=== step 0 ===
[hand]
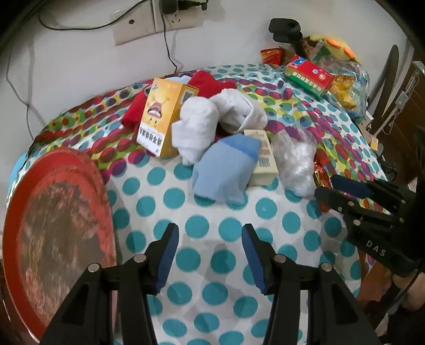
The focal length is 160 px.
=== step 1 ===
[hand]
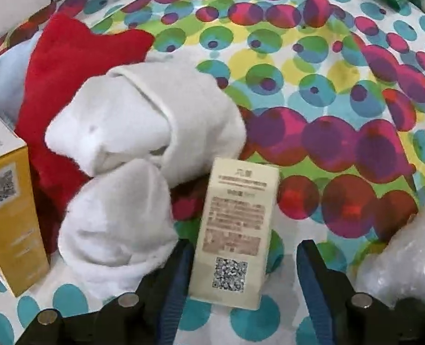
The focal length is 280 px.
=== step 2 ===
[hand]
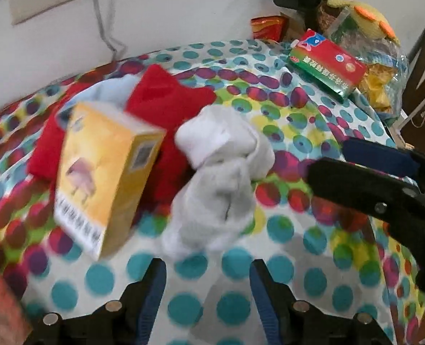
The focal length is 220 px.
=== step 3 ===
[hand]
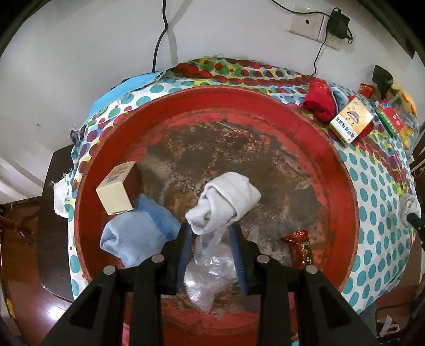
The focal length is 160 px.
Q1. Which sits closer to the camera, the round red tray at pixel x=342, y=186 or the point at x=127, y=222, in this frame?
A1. the point at x=127, y=222

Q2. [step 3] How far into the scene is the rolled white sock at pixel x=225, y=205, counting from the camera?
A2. 12.4 centimeters

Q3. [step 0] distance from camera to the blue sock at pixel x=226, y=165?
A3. 15.0 centimeters

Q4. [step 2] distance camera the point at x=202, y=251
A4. 15.3 centimeters

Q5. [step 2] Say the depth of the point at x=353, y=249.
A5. 16.5 centimeters

